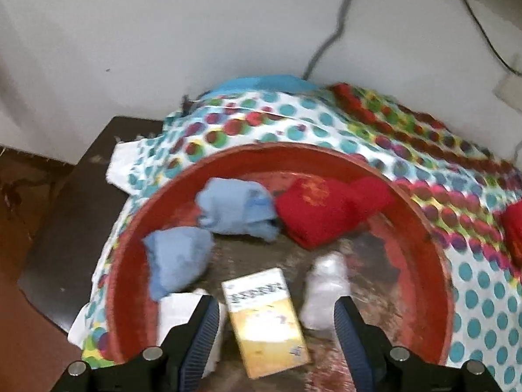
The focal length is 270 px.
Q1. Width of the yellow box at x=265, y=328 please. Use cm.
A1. ~5.4 centimetres.

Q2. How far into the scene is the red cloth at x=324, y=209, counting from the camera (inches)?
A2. ~9.5 inches.

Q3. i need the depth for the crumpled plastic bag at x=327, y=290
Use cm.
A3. ~21.7 centimetres.

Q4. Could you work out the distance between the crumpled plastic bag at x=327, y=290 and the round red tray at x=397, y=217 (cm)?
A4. ~12.9 centimetres.

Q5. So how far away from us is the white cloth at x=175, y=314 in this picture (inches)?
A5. ~7.8 inches.

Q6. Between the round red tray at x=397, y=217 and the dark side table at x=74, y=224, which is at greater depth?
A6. The dark side table.

